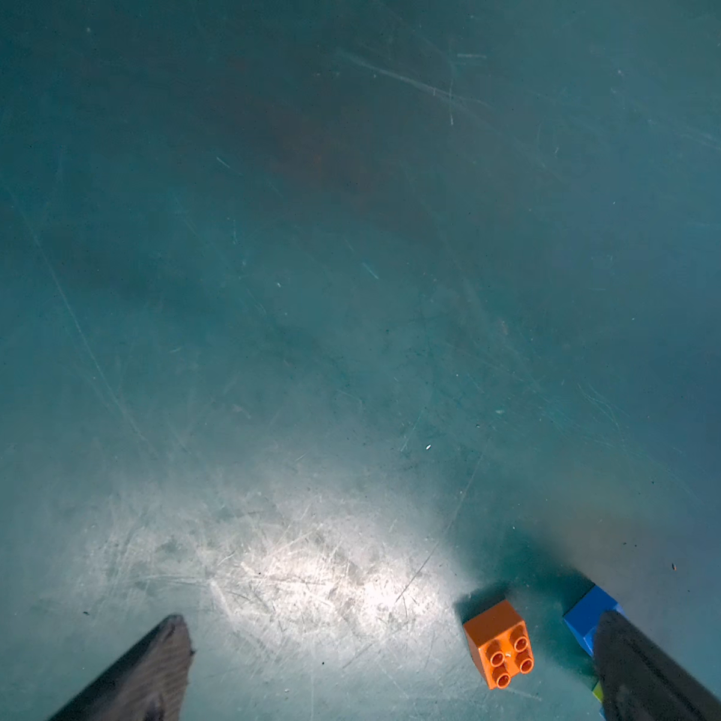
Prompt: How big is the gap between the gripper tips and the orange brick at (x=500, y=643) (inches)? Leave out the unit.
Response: 6.9

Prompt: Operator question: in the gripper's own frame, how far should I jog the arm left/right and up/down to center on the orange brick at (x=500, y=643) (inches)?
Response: 2.4 to the right, then 5.7 down

